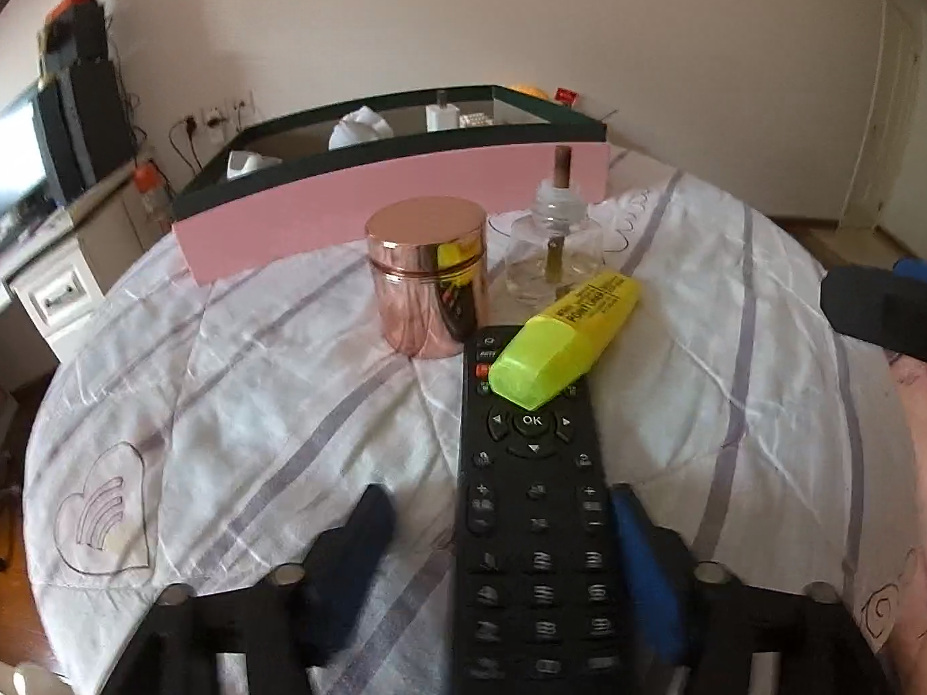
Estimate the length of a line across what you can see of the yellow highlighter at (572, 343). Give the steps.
Physical size: about 2.6 cm
Endpoints: (537, 314), (596, 362)
Size in pixels = sqrt((596 - 537)^2 + (362 - 314)^2) = 76 px
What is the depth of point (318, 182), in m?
0.197
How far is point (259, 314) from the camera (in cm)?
18.0
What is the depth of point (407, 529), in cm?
11.1
